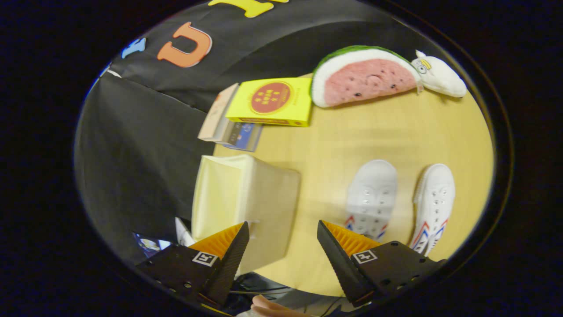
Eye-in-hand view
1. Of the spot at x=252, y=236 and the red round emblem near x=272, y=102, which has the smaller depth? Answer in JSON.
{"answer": "spot at x=252, y=236"}
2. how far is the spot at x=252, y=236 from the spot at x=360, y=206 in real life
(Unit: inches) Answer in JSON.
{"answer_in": 8.2}
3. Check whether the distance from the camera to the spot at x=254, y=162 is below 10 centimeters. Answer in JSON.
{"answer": false}
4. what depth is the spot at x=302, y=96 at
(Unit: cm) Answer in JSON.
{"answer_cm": 34.3}
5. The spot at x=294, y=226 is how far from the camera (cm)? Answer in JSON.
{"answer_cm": 29.8}
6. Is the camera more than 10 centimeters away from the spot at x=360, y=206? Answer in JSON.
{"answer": true}
